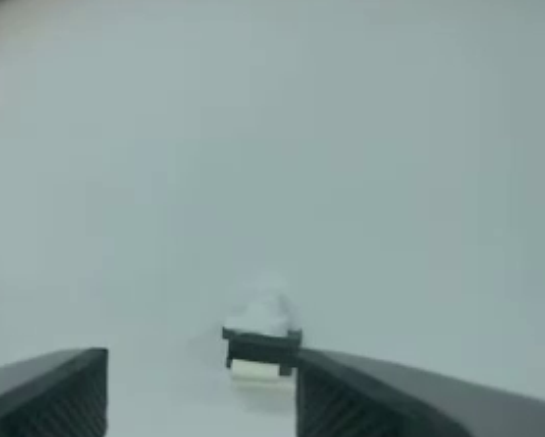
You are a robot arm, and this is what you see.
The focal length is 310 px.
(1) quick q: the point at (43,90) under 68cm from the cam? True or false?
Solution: false
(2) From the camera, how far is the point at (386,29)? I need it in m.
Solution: It's 0.758m away.
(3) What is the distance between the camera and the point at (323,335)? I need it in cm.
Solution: It's about 68.4cm away.
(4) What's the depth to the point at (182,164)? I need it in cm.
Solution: Looks like 76.5cm.
